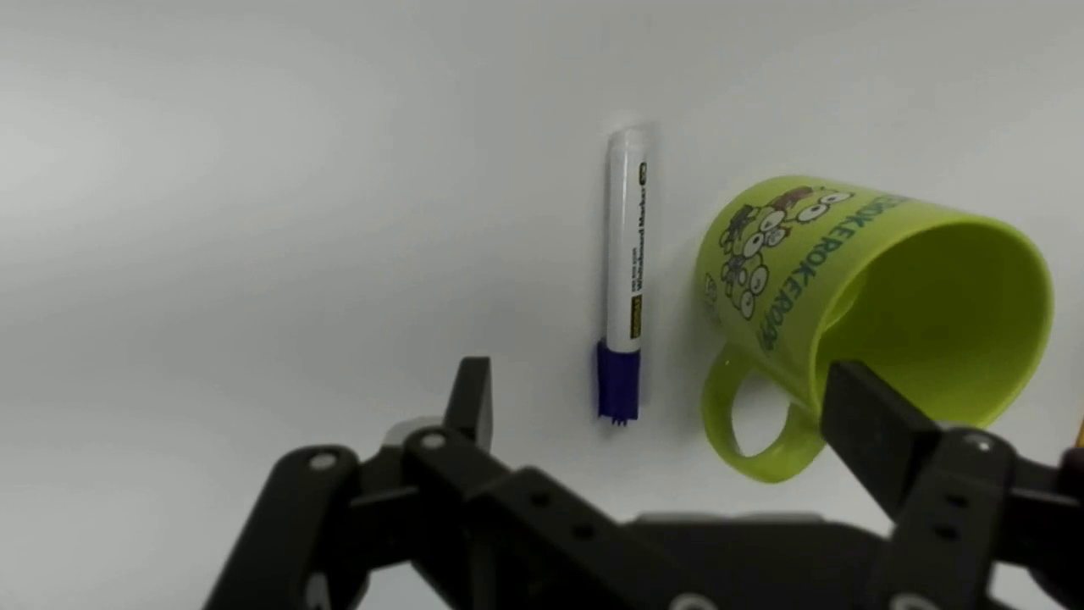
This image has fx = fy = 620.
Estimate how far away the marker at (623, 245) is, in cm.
27.7
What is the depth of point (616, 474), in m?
0.317
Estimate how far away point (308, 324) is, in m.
0.266
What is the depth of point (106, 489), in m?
0.277
